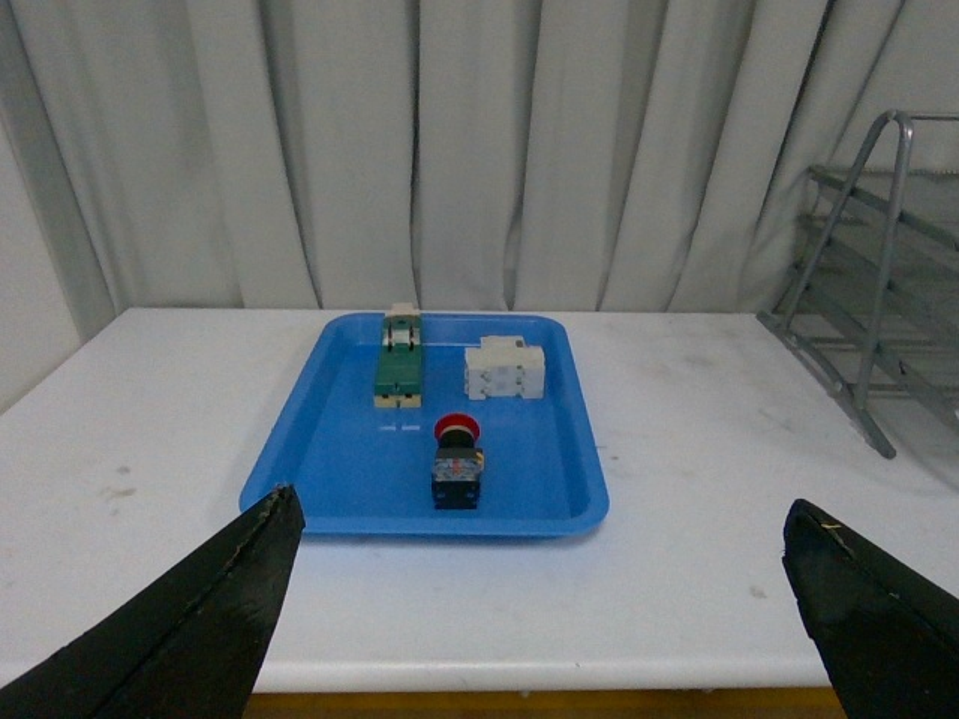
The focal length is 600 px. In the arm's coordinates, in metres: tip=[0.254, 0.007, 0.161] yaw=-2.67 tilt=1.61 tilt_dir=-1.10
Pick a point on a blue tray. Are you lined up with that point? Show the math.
Blue tray: pixel (357, 460)
Where the gripper would land if lowered vertically: below the picture
Gap right in the picture ≈ -0.107 m
Gap up in the picture ≈ 0.340 m
Picture right, in the arm's axes = (cos(yaw), sin(yaw)) = (cos(-2.67), sin(-2.67)) = (-0.891, -0.454)
Picture up, in the arm's axes = (-sin(yaw), cos(yaw)) = (0.454, -0.891)
Move = gap right × picture right + gap up × picture up = -0.107 × (-0.891, -0.454) + 0.340 × (0.454, -0.891) = (0.250, -0.254) m
Goal = tip + move = (0.254, 0.007) + (0.250, -0.254) = (0.504, -0.247) m
Distance to move = √(0.250² + (-0.254)²) = 0.356 m
Lined up (within 0.02 m)? 0.356 ≥ 0.02, so no
